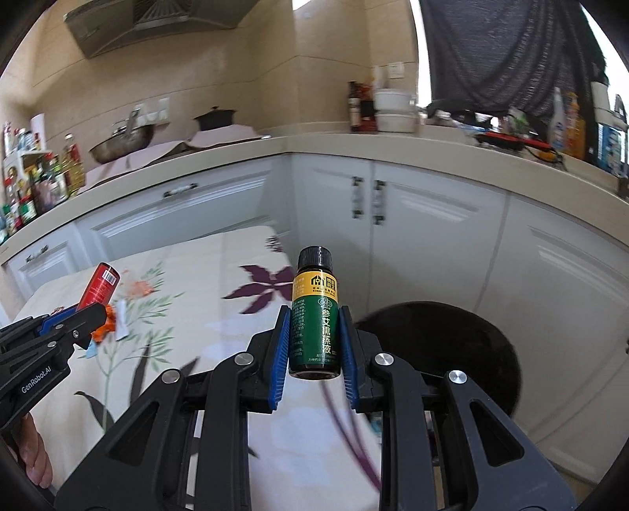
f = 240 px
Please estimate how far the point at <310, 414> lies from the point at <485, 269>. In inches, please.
17.5
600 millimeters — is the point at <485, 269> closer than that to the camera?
Yes
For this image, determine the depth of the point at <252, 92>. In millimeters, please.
1129
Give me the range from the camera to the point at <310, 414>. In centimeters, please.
17.0
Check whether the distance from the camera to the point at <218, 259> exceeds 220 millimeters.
Yes
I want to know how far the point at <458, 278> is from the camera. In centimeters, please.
48.0
